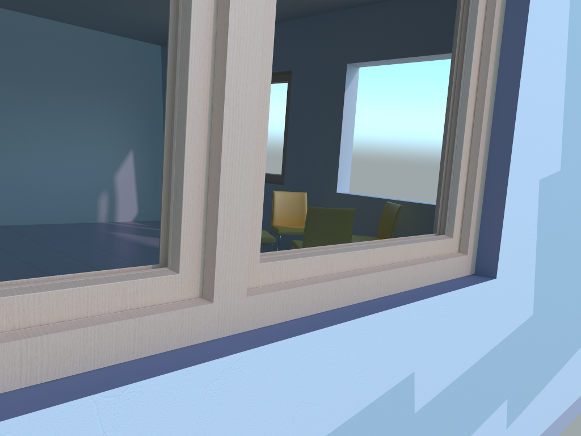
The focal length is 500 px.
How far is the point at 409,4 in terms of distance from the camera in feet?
14.5

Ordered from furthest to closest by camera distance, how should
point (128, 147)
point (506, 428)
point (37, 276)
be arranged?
point (128, 147) → point (37, 276) → point (506, 428)

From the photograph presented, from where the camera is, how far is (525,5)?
54.6 inches

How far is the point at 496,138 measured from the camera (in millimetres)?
1454

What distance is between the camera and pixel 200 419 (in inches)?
29.2

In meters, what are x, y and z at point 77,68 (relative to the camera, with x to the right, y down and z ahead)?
(-2.72, -1.91, 6.42)

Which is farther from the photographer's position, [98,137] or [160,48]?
[160,48]

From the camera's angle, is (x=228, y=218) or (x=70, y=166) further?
(x=70, y=166)

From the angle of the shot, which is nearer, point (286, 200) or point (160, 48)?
point (286, 200)

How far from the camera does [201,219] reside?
81 centimetres

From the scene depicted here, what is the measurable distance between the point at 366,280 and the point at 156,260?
3.81 m

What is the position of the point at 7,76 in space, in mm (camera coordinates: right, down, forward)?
(-3290, -1643, 5841)

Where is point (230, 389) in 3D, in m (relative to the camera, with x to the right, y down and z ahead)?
(-0.09, 0.26, 0.78)

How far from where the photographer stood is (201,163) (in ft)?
2.60

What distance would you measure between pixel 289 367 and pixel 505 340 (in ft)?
3.28

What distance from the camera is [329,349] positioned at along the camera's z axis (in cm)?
94

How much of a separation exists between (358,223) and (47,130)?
401 centimetres

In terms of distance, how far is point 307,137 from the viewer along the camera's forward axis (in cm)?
533

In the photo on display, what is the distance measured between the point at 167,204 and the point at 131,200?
6.46 meters

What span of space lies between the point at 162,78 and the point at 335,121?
11.0 feet

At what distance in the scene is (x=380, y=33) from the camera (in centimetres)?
464

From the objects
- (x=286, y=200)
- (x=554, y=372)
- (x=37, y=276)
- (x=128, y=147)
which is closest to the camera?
(x=554, y=372)

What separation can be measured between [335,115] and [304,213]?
3.40 feet
